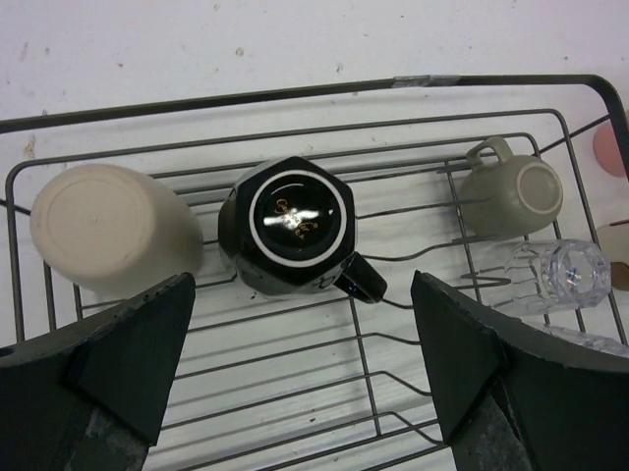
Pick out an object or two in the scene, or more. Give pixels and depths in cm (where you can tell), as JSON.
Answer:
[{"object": "upturned tan cup", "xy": [107, 228], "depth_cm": 17.0}, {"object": "small grey-olive cup", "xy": [515, 191], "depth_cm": 28.0}, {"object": "upturned black mug", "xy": [296, 224], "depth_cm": 18.2}, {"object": "clear glass", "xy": [550, 277]}]

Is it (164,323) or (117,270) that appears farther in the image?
(117,270)

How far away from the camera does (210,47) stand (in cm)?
33.1

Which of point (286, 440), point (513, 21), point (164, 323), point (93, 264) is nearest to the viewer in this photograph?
point (164, 323)

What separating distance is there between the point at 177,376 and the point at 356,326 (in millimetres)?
143

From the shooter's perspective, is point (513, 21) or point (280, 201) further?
point (513, 21)

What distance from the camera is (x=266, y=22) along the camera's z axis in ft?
1.134

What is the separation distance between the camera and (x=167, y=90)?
0.316m

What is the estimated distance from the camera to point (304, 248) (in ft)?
0.590

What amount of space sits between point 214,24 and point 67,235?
0.254 m

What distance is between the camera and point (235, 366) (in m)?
0.295

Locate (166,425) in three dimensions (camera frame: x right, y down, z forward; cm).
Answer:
(-11.3, 13.7, 27.9)

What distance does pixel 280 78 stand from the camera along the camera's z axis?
1.112ft

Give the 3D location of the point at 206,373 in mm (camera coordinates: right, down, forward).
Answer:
(-86, 102, 290)

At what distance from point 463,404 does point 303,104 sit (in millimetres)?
296

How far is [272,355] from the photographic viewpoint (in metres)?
0.301

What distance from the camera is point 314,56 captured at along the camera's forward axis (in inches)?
13.76

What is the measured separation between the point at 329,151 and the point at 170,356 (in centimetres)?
24.4
